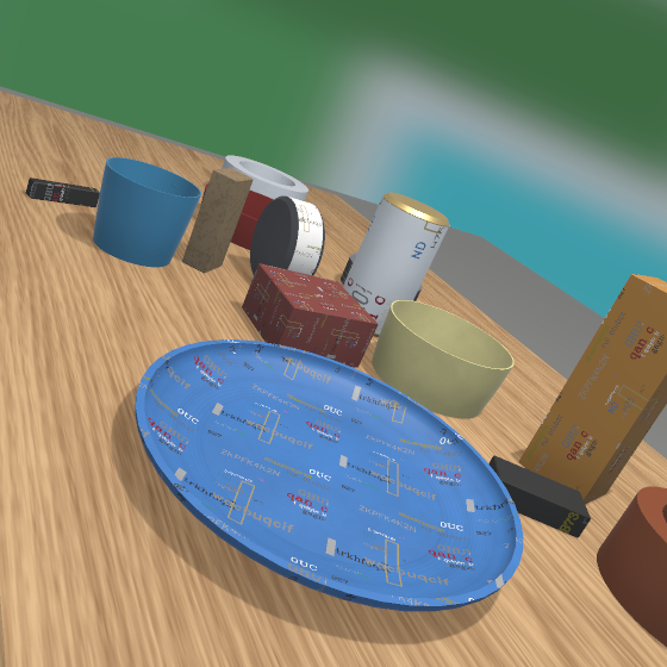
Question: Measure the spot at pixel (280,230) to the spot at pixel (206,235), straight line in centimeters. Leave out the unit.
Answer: 6.5

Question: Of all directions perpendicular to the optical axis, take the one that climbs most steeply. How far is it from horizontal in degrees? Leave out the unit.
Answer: 70

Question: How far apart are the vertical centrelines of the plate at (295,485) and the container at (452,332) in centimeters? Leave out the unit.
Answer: 20.9

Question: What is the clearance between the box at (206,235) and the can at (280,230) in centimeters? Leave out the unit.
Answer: 2.6

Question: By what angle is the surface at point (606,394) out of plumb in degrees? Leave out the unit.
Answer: 0

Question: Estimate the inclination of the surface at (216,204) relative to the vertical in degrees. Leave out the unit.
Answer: 0

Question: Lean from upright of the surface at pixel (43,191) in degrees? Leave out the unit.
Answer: 1

